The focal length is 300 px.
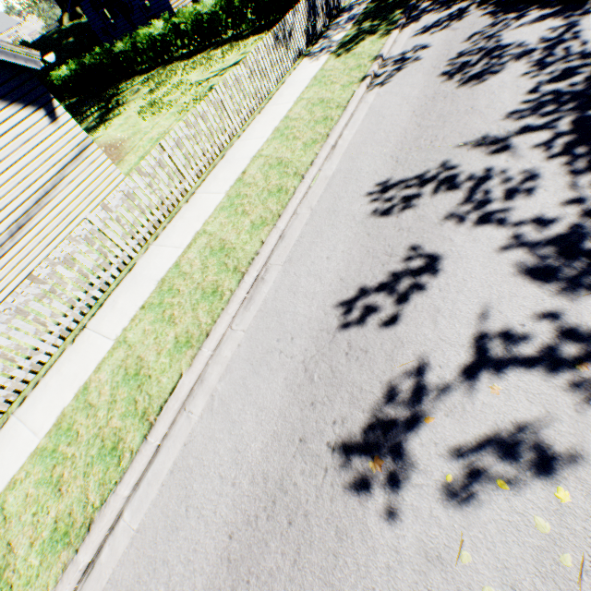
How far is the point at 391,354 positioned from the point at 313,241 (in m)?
2.48

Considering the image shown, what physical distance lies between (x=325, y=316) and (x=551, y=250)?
2917mm

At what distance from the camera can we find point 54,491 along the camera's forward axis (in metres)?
4.02

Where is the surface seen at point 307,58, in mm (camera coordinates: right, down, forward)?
(410, -8416, 10500)

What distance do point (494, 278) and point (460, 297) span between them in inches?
19.1

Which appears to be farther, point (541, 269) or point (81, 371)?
point (81, 371)

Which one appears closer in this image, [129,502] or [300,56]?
[129,502]

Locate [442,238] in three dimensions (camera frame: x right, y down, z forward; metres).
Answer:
(2.14, -0.83, 4.29)

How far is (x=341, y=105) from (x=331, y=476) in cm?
811

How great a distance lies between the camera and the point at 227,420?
3.86m

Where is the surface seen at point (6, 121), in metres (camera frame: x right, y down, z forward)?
(-6.68, -4.03, 6.84)

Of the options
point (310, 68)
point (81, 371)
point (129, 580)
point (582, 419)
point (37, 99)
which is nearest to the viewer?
point (582, 419)

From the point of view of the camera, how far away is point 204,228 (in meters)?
6.48

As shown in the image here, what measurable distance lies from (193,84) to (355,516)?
57.5ft

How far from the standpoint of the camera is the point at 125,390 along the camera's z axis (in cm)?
462

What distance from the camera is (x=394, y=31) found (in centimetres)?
909

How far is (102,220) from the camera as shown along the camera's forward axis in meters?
6.21

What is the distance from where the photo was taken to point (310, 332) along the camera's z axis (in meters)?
4.17

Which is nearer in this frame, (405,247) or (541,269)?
(541,269)

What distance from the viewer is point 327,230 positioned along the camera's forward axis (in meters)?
5.26

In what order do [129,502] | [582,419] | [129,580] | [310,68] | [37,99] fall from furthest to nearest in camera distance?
[310,68] → [37,99] → [129,502] → [129,580] → [582,419]

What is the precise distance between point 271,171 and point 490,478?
6.63 metres

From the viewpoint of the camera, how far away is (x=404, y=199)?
5.02m
